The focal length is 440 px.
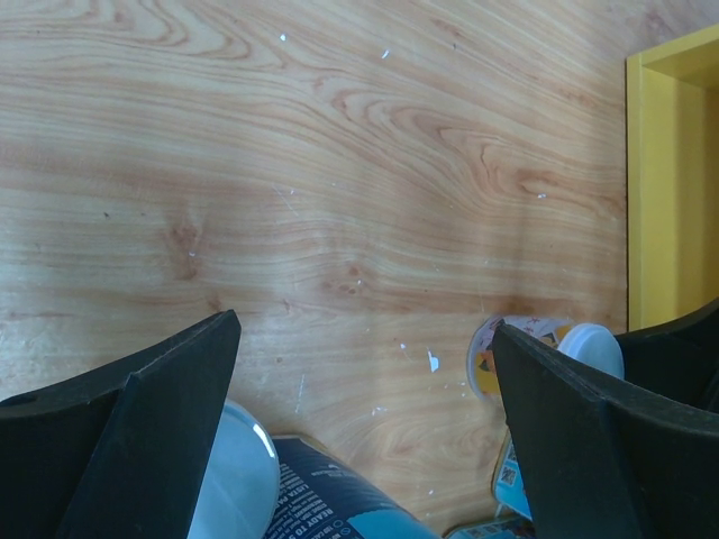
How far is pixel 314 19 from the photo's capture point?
9.11 inches

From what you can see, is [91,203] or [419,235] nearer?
[91,203]

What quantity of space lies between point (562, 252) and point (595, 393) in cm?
29.6

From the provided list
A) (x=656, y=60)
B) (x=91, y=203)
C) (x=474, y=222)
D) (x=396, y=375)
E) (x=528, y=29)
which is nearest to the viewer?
(x=91, y=203)

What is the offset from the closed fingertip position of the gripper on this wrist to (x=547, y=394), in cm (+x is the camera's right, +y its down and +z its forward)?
(4.4, 1.1, -4.5)

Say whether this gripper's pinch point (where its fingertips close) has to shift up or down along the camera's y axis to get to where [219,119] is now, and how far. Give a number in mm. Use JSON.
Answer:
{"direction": "up", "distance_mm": 91}

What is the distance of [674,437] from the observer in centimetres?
6.2

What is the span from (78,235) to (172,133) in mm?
59

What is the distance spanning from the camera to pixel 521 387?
0.400 feet

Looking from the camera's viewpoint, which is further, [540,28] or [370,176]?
[540,28]

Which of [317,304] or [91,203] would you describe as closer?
[91,203]

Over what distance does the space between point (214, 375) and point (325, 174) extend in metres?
0.14

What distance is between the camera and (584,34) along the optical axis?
0.36 m

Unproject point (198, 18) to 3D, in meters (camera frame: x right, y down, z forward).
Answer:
(-0.077, -0.118, 0.200)

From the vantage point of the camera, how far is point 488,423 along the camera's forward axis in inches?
12.41

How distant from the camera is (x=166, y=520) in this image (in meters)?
0.10

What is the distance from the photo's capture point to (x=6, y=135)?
16.4 cm

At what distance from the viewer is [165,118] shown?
0.19m

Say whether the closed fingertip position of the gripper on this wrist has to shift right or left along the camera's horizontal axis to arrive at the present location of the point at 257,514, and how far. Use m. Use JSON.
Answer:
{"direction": "left", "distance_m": 0.037}

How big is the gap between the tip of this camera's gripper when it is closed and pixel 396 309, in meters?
0.12

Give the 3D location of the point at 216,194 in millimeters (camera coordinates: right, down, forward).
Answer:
(-71, -37, 207)

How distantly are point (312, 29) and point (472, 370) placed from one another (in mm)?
230

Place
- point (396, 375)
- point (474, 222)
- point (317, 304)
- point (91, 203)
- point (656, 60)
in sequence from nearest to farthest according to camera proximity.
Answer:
point (91, 203), point (317, 304), point (396, 375), point (474, 222), point (656, 60)

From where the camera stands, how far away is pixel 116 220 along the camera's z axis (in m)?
0.18

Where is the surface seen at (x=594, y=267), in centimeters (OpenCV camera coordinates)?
(20.1, -0.5, 38.4)

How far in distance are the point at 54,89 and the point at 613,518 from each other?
8.85 inches

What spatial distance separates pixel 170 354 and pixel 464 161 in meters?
0.24
